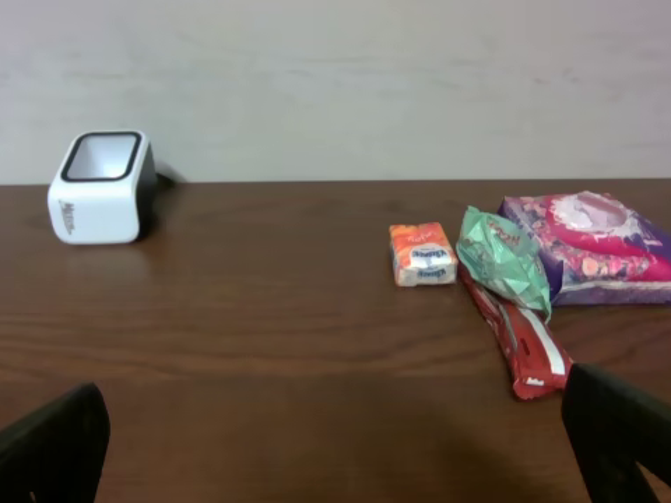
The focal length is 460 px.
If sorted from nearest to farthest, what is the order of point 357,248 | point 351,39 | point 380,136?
point 357,248 < point 351,39 < point 380,136

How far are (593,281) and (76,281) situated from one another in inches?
17.79

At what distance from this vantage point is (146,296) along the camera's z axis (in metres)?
0.399

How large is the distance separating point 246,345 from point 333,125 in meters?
0.333

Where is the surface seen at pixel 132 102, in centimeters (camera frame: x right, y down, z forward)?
(-25.3, -18.5, 55.3)

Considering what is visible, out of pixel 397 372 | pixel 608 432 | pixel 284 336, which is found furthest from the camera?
pixel 284 336

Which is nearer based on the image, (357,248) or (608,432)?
(608,432)

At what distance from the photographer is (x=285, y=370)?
32.8 cm

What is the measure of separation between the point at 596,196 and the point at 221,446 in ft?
1.242

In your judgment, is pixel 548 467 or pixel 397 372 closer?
pixel 548 467

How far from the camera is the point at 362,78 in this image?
0.547 m

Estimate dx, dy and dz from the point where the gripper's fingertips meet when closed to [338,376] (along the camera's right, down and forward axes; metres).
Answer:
(0.005, 0.054, 0.229)

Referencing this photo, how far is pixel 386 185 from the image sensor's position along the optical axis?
60.8 centimetres

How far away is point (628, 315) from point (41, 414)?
431 millimetres

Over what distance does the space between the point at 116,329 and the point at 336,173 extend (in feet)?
1.148

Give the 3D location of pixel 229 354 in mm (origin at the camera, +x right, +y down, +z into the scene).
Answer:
(-80, 78, 341)

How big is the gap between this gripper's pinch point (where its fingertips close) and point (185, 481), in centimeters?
20.5

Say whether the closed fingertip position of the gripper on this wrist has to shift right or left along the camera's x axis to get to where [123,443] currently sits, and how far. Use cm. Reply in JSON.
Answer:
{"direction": "left", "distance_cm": 12.8}

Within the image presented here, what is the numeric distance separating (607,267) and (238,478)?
0.313 meters

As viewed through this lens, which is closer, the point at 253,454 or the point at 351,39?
the point at 253,454

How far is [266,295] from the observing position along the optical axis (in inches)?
15.84

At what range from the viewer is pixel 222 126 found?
1.878 ft

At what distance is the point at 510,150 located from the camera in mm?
601

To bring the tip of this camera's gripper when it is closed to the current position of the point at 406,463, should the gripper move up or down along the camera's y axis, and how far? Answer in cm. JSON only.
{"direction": "down", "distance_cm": 9.0}

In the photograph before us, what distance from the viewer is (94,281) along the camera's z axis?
1.372 ft

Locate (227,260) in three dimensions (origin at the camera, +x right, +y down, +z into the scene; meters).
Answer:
(-0.108, 0.009, 0.451)

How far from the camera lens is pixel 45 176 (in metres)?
0.600
